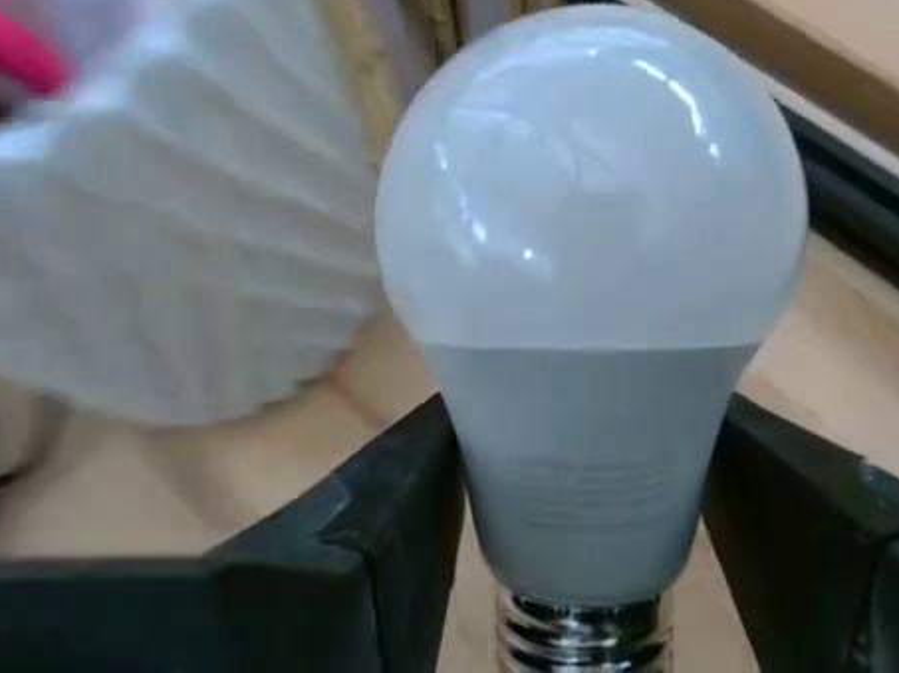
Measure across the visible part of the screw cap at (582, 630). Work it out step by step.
Actual size ≈ 2.6 cm
Endpoints: (497, 630), (671, 630)
Apparent size = 671 - 497 = 174 px
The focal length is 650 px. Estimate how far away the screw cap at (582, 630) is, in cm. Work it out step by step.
Depth = focal length × actual size / apparent size = 650 × 2.6 / 174 = 9.7 cm
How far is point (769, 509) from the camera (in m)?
0.078
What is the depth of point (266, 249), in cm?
14.9
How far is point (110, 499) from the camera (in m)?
0.192
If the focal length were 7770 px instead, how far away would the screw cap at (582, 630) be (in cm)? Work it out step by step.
Depth = focal length × actual size / apparent size = 7770 × 2.6 / 174 = 116.1 cm
